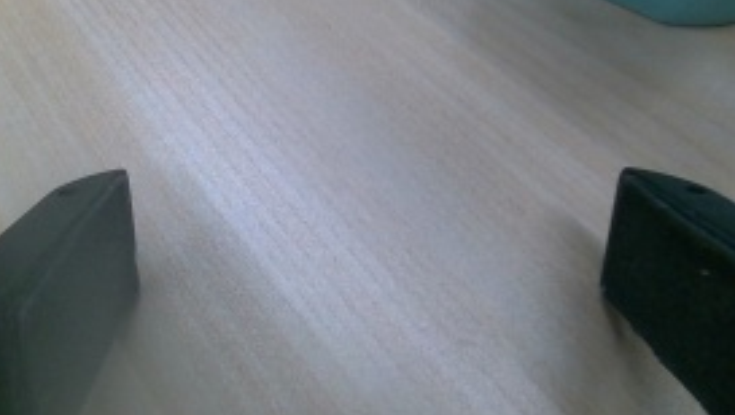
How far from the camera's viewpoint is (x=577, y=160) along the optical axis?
11.8 centimetres

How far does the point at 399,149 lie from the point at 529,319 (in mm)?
39

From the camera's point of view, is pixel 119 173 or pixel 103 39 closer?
pixel 119 173

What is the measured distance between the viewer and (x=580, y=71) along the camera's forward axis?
127 mm

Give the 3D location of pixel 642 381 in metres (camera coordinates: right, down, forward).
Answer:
(0.044, 0.028, 0.101)

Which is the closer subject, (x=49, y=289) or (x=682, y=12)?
(x=49, y=289)

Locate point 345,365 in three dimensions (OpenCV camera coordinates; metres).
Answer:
(-0.004, 0.026, 0.099)

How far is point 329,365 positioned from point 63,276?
4.8cm

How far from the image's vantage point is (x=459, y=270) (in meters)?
0.107

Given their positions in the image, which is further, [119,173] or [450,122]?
[450,122]

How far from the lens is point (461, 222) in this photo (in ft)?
0.364

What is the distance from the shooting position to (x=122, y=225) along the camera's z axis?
83 mm

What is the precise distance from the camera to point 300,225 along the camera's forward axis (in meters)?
0.109

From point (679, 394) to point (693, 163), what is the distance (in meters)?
0.045

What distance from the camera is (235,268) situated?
104 mm

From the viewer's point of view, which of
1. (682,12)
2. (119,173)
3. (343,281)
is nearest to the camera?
(119,173)

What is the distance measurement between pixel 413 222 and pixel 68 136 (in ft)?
0.233

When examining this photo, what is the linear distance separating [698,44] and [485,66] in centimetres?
4.8

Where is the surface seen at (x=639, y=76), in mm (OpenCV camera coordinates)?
(57, -28, 127)

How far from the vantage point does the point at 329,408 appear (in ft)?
0.314

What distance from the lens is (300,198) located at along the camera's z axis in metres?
0.111

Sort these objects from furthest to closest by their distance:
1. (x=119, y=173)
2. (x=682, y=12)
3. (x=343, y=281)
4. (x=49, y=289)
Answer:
(x=682, y=12)
(x=343, y=281)
(x=119, y=173)
(x=49, y=289)

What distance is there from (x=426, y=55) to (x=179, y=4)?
5.8 centimetres
